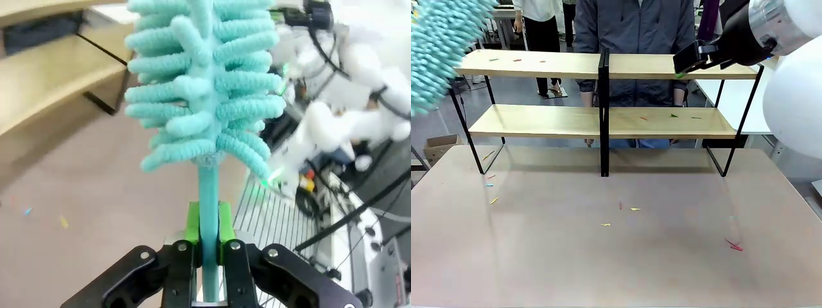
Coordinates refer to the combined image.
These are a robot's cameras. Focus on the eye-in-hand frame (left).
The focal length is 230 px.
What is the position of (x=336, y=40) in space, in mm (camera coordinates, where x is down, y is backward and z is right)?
(-325, -517, 362)

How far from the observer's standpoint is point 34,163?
0.408 metres

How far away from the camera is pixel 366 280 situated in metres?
0.749

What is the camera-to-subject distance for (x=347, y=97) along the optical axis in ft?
9.057

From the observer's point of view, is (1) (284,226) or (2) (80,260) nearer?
(2) (80,260)

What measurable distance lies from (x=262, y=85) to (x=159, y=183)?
49.4 cm

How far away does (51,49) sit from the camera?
41.5 cm

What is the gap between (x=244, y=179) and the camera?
0.723 m

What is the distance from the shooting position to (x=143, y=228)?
0.465 m

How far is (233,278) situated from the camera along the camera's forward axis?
0.277 ft

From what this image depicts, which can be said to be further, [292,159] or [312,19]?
[292,159]

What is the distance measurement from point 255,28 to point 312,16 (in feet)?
1.763

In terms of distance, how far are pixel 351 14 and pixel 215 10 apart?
613mm

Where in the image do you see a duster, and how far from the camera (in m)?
(205,96), 0.091 m

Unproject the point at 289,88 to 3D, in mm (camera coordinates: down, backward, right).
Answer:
(-591, -1844, 711)

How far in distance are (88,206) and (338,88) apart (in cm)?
326.4

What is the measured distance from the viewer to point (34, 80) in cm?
34.2

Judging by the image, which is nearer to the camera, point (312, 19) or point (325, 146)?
point (312, 19)
